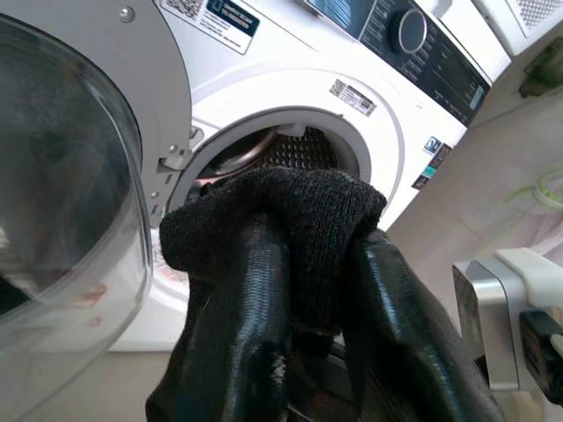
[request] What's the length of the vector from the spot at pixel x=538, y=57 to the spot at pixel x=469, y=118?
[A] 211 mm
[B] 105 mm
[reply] A
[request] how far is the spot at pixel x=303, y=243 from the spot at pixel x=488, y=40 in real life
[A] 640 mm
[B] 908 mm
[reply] A
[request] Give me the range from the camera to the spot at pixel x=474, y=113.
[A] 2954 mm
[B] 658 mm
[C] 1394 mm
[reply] B
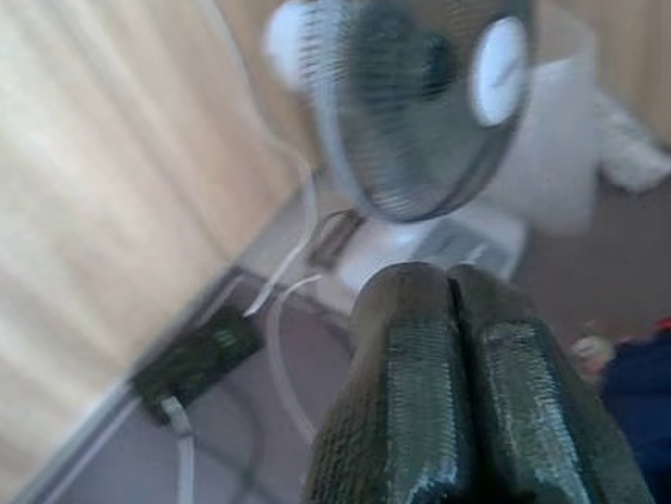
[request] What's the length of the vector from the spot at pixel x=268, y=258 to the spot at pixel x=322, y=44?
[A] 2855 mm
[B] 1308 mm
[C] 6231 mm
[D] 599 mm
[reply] D
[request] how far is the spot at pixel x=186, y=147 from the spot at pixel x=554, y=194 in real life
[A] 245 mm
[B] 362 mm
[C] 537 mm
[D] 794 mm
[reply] C
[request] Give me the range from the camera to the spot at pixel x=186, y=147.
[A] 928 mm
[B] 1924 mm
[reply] A
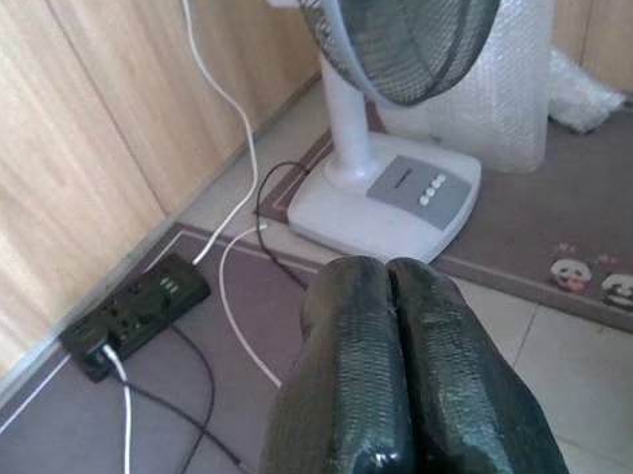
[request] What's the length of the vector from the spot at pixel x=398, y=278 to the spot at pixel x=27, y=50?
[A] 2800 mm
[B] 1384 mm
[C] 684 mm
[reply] C
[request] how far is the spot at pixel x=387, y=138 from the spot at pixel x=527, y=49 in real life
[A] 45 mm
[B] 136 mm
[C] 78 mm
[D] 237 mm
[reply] D
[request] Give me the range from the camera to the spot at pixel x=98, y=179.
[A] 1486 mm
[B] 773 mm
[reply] B
